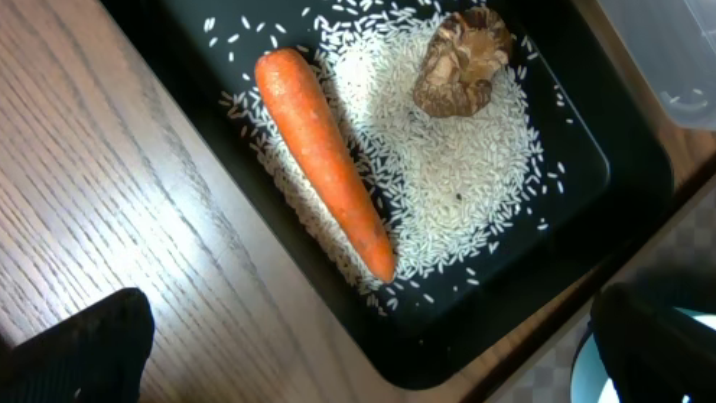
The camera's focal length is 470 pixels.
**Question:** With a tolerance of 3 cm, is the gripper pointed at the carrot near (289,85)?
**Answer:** nope

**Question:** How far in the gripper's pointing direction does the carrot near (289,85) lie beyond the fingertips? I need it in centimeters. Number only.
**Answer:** 14.4

